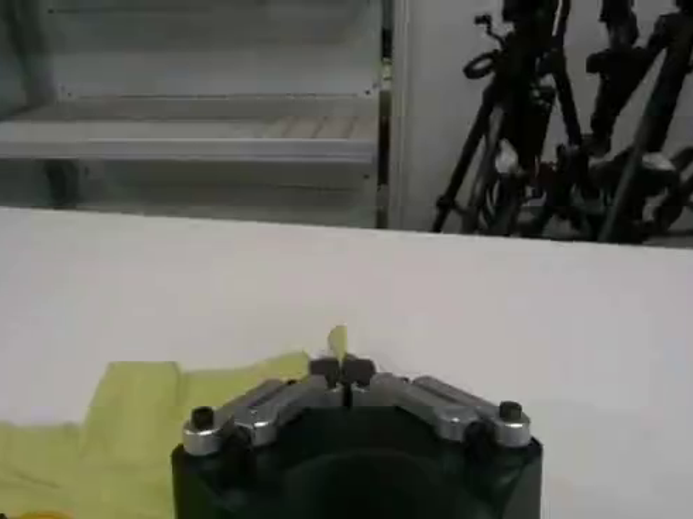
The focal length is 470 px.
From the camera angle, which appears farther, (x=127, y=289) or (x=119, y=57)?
(x=119, y=57)

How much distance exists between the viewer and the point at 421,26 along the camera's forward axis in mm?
1162

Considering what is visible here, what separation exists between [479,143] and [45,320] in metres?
0.966

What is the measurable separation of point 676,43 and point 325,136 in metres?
0.617

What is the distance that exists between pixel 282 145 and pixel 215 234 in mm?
483

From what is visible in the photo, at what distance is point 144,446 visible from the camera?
0.187 meters

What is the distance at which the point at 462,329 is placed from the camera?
25.2cm

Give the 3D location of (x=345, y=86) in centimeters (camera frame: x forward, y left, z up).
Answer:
(112.2, 0.5, 41.1)

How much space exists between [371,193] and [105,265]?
935 mm

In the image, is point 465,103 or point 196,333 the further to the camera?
point 465,103

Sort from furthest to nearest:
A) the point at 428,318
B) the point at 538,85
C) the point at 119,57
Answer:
the point at 119,57 → the point at 538,85 → the point at 428,318

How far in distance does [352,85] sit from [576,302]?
95.9 cm

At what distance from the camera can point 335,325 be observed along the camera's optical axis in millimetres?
257

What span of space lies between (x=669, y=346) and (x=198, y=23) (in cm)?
117.4

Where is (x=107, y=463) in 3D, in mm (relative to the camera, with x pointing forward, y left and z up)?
(180, 95, -81)

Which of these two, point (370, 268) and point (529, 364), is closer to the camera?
point (529, 364)

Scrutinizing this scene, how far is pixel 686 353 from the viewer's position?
234mm

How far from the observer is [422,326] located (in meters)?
0.255

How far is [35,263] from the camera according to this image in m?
0.325

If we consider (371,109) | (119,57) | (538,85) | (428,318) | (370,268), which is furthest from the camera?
(119,57)

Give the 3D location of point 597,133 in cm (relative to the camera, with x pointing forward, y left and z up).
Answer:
(87.7, -46.2, 23.2)

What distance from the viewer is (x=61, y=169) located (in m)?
1.289

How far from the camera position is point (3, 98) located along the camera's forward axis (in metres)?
1.116
